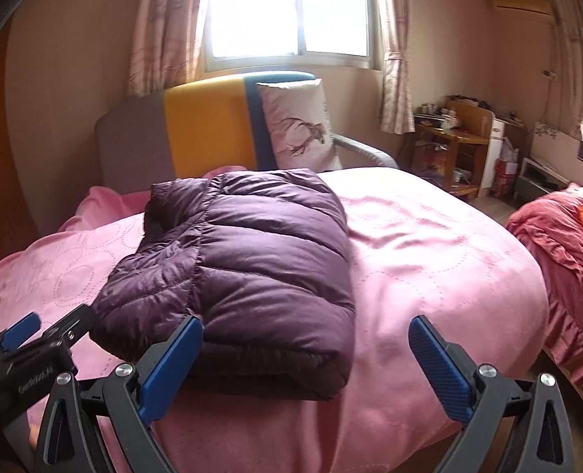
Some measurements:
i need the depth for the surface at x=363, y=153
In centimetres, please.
The camera sees the surface at x=363, y=153 at a depth of 103.4 cm.
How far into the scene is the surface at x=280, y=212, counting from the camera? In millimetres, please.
Looking through the camera, the surface at x=280, y=212 is about 221 mm away.
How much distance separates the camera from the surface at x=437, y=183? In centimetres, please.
The surface at x=437, y=183 has a depth from the camera of 164.2 cm.
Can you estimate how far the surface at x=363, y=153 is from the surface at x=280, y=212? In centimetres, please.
A straight line from the surface at x=280, y=212 to the surface at x=363, y=153 would be 94.2 cm long.
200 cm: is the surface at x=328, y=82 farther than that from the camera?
No
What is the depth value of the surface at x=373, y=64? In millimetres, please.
Measured from the camera, the surface at x=373, y=64 is 1457 mm away.
